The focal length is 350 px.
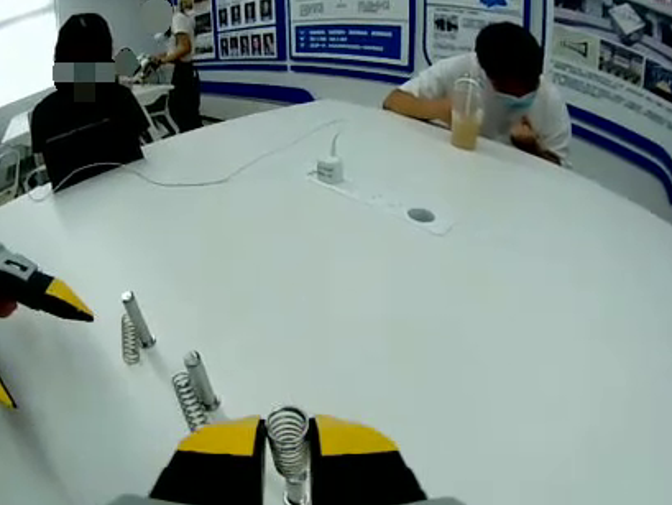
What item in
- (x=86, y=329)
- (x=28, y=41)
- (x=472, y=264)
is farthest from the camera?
(x=28, y=41)

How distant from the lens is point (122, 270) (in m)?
0.353

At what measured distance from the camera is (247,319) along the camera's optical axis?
0.306 m

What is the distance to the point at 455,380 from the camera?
0.855 ft

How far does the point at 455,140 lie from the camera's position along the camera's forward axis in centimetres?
77.8

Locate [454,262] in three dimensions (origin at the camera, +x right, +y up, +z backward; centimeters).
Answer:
(14.2, -1.1, -39.8)

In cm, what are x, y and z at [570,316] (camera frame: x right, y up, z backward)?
(27.1, -7.1, -32.4)

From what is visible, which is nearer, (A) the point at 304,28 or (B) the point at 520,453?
(B) the point at 520,453

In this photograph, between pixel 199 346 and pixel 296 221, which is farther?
pixel 296 221

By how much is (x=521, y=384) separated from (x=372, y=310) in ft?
0.522

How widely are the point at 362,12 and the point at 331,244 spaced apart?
2.377 metres

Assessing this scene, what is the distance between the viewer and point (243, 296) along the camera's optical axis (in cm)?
33.1

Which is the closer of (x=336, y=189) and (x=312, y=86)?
(x=336, y=189)

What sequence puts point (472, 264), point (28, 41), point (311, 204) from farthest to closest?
1. point (28, 41)
2. point (311, 204)
3. point (472, 264)

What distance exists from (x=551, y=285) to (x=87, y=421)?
49.8 cm

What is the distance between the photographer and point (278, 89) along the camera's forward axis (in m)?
3.006

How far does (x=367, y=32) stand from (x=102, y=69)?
1991 millimetres

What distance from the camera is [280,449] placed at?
11.1cm

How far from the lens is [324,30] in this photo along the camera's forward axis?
233.7 cm

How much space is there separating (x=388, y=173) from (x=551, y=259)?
321 mm

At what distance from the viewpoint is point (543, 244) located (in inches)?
17.50

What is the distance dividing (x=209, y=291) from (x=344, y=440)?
28.1 cm

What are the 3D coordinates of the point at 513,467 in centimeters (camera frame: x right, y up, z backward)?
(13.6, -15.4, -19.2)
